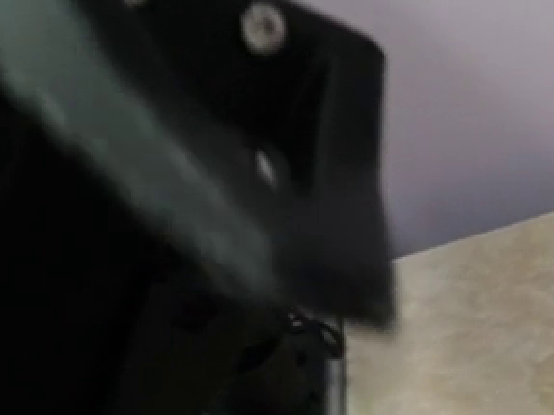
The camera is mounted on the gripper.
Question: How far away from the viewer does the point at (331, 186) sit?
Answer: 11.0 cm.

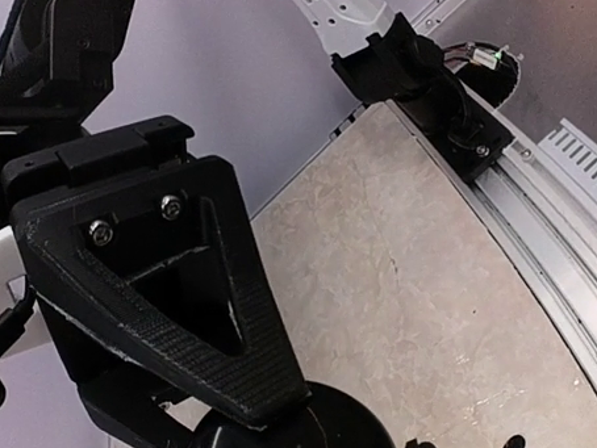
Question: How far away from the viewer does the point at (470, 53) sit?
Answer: 50.5 cm.

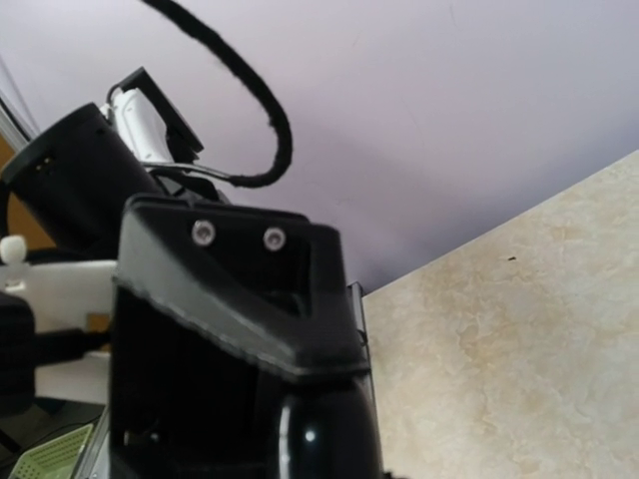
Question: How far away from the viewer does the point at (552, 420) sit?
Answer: 43.4 cm.

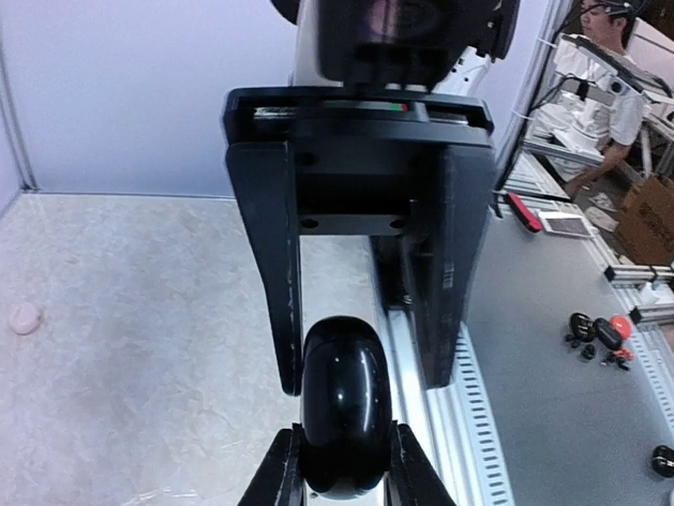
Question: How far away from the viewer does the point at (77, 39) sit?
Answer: 47.9 cm.

